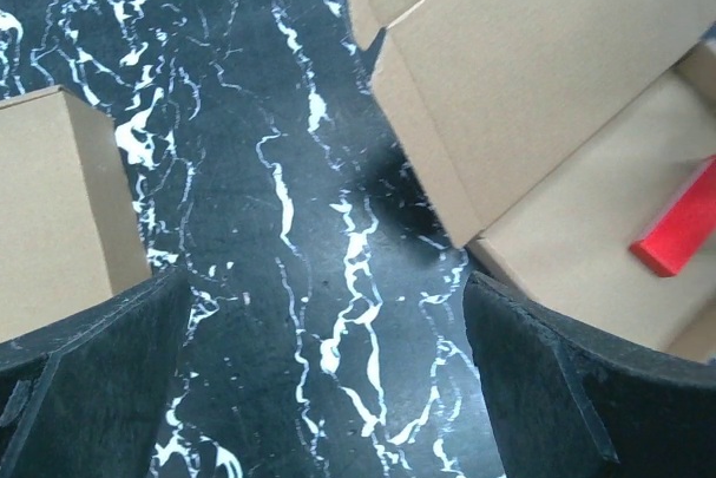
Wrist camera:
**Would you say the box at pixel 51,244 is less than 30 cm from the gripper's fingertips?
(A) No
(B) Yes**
B

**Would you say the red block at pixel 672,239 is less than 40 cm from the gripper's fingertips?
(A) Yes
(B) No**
A

